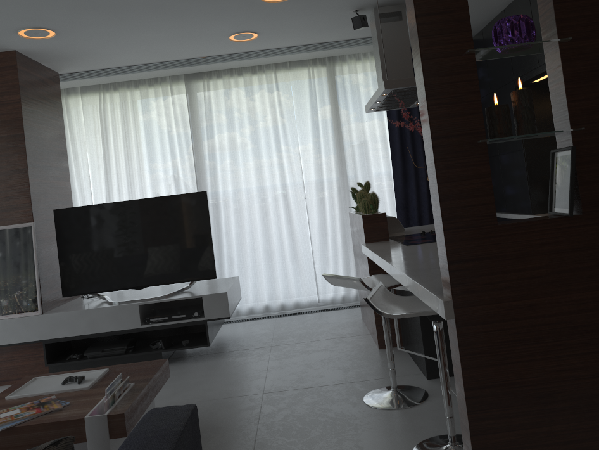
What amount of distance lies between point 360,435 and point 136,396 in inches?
41.5

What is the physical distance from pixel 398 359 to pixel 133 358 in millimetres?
2012

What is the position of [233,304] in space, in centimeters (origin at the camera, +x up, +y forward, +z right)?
(-63, 457, -53)

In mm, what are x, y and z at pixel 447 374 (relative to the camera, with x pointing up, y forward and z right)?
(-625, 2405, 620)

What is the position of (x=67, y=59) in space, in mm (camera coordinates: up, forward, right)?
(1405, 4673, -1981)

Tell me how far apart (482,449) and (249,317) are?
4.11 m

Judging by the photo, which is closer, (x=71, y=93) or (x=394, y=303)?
(x=394, y=303)

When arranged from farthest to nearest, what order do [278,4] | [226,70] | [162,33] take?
1. [226,70]
2. [162,33]
3. [278,4]

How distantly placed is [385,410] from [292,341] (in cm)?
172

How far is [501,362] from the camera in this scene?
182cm

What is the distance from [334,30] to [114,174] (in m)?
2.75

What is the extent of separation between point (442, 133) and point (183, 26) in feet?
9.86

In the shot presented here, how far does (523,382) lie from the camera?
182 centimetres

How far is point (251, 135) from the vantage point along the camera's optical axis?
5.74 metres

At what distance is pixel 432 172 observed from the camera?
1836mm

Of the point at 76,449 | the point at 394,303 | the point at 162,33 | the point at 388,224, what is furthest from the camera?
the point at 388,224

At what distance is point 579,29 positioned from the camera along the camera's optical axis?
69.7 inches

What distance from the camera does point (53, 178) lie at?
4739 mm

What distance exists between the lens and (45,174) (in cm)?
459

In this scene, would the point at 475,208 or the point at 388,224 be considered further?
the point at 388,224

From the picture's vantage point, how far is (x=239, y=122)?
18.9 feet

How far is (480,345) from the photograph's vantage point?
1815 millimetres

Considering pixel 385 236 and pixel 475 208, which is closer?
pixel 475 208
